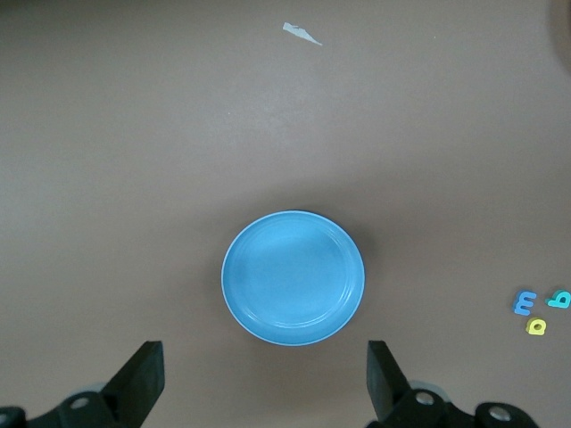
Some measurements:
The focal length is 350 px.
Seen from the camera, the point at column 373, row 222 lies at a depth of 48.7 cm.
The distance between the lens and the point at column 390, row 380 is 11.7 cm.
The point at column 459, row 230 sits 48.8 cm from the camera.
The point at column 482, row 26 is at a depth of 43.9 cm.
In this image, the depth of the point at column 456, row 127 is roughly 46.2 cm.
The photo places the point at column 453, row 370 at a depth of 53.1 cm.
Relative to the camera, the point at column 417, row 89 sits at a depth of 45.4 cm.
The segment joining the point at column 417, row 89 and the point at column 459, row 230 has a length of 20.3 cm.
